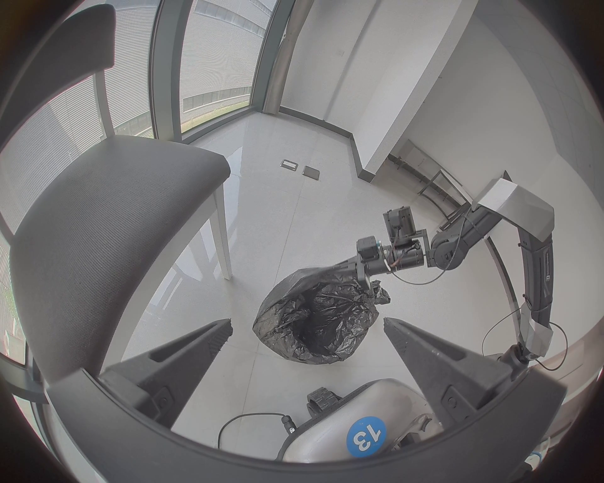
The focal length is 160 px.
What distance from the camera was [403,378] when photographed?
0.51 meters

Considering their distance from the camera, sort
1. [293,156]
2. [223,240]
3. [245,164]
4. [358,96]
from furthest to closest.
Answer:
[358,96], [293,156], [245,164], [223,240]

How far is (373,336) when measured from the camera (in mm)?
592

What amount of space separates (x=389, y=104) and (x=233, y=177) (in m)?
1.45

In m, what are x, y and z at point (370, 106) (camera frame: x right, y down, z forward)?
(0.865, -1.737, 1.591)

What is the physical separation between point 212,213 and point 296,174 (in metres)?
0.90

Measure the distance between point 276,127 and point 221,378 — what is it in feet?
6.50

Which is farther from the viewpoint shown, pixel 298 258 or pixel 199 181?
pixel 298 258

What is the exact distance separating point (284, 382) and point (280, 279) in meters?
0.36

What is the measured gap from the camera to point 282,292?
342 mm

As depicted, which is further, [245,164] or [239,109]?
[239,109]

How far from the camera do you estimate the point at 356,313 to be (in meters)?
0.37

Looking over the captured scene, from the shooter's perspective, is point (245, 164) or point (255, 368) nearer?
point (255, 368)

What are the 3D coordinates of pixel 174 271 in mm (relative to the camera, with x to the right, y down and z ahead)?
(-456, 104, 488)

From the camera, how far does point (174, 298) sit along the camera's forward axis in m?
0.44

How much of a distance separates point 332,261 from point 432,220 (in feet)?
4.99

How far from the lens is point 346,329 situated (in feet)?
1.15

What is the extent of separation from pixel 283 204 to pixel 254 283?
456mm

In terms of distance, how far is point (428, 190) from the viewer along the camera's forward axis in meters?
2.07

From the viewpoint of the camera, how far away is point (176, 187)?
0.16 meters

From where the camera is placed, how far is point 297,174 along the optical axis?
1062 mm

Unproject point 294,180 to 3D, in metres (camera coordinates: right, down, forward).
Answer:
(-0.050, -0.404, 1.011)

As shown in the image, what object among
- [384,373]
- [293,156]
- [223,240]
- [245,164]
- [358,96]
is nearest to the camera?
[223,240]
